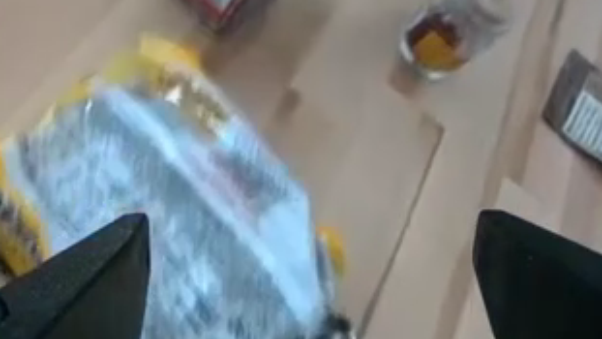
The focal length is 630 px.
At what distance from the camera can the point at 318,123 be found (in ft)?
1.031

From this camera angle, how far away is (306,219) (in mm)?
239

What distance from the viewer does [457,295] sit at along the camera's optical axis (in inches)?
12.56

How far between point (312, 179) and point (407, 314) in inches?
3.02

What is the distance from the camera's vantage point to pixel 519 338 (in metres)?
0.096

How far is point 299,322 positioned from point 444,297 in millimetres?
118

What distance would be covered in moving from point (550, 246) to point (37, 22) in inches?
9.29

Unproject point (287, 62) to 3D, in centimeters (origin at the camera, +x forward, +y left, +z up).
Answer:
(31.8, 0.7, 5.4)

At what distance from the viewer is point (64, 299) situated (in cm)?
7.2

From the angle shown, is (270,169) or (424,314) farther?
(424,314)

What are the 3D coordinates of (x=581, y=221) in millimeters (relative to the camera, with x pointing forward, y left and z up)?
(383, -165, -30)

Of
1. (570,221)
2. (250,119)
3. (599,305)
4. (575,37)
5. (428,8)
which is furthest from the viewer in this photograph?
(575,37)

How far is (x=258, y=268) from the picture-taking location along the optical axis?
21.7cm

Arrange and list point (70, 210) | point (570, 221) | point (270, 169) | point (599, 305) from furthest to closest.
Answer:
point (570, 221) → point (270, 169) → point (70, 210) → point (599, 305)

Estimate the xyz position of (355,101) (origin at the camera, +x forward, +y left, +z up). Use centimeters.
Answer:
(33.1, -2.8, 3.6)

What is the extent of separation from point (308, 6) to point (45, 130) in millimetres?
168

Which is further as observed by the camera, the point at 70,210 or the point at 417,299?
the point at 417,299

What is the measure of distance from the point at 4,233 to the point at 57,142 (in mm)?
36

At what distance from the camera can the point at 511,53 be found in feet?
1.336

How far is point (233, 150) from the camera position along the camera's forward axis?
0.790ft

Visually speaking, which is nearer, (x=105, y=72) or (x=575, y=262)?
(x=575, y=262)

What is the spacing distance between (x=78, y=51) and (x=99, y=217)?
3.64 inches

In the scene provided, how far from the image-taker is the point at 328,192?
0.303 m
